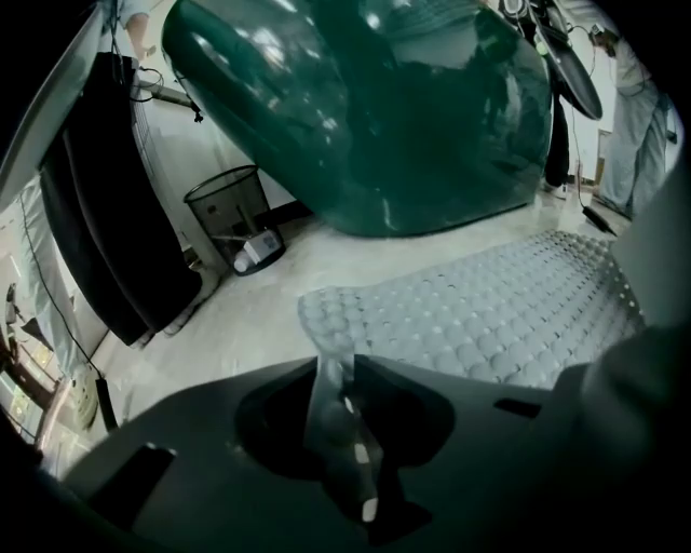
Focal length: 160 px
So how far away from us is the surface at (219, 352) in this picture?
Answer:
The depth is 22.4 cm.
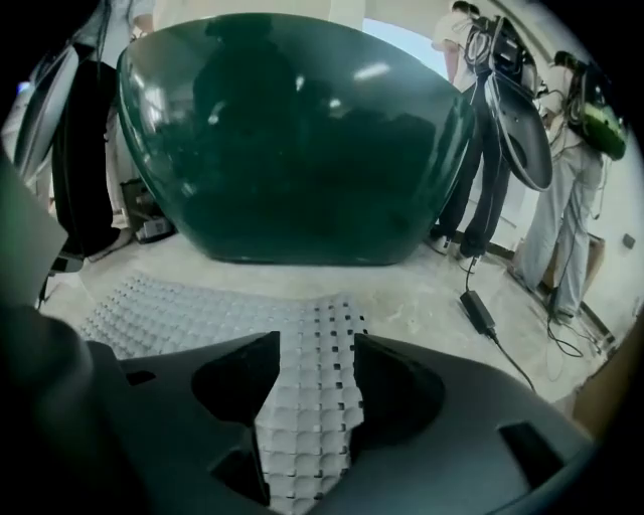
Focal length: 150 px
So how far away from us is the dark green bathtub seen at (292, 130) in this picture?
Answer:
The depth is 19.2 cm.
